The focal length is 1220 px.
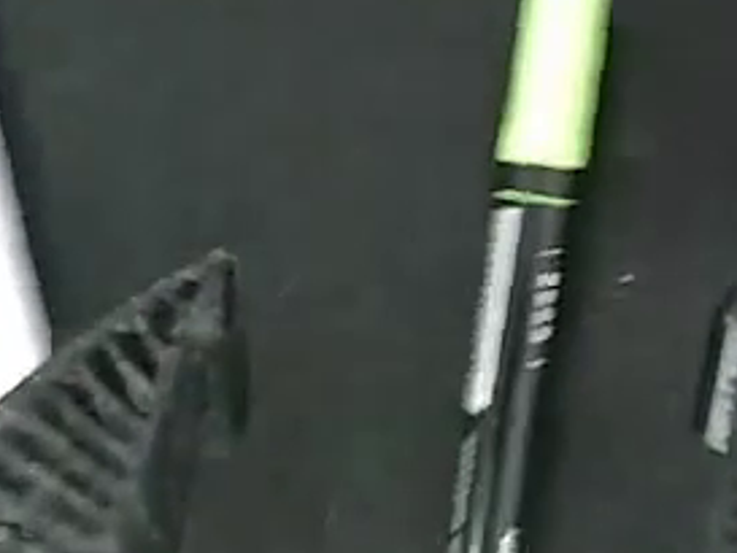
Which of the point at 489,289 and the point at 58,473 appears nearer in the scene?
the point at 58,473

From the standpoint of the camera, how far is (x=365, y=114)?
0.18 m

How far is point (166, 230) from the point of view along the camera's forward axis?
0.18 metres

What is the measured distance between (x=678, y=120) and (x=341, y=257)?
0.171 feet

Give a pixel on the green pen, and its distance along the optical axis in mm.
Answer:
(549, 76), 167 mm

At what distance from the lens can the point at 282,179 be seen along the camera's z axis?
0.594ft

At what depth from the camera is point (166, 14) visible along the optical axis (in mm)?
180

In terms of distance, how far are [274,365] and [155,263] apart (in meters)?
0.02

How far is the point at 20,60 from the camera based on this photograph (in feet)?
0.60

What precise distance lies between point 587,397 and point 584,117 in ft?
0.13

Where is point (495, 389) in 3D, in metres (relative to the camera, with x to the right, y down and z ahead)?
(0.018, 0.016, 0.175)

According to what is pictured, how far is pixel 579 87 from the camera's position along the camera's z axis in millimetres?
168

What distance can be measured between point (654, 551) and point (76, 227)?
97mm

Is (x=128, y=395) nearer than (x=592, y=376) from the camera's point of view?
Yes

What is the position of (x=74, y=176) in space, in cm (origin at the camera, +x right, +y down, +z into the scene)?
(-4.5, -1.5, 18.5)

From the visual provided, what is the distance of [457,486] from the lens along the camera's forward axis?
7.10 inches

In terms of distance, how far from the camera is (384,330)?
0.18 m
